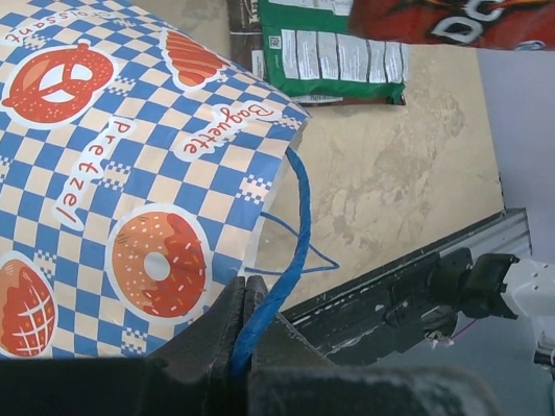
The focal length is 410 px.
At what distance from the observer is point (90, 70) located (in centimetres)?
20.3

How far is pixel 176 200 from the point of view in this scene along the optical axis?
172 millimetres

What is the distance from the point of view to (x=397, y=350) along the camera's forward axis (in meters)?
0.635

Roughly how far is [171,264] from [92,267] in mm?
37

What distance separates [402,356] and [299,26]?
508 millimetres

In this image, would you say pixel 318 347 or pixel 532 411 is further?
pixel 532 411

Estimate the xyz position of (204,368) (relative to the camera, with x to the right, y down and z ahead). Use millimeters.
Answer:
(-12, 27, 68)

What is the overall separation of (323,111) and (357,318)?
307 millimetres

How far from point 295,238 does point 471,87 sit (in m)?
0.476

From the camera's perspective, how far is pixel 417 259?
2.192ft

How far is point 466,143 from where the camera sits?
2.460ft

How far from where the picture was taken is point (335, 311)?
1.906 feet

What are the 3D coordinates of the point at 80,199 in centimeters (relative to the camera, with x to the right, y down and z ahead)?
(-8.7, -0.4, 17.7)

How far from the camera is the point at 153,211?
0.563 ft

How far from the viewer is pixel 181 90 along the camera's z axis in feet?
0.671

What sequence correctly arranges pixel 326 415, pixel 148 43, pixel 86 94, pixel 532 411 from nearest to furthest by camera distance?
1. pixel 326 415
2. pixel 86 94
3. pixel 148 43
4. pixel 532 411

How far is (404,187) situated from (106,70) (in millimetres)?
545

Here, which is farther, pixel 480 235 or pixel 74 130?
pixel 480 235

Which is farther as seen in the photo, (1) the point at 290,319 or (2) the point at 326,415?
(1) the point at 290,319

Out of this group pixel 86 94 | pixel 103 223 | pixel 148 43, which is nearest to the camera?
pixel 103 223

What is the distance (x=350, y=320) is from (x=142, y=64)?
484mm

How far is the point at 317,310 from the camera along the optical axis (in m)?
0.568

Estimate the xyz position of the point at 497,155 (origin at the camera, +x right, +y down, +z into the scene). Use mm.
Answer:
(443, -105, 824)
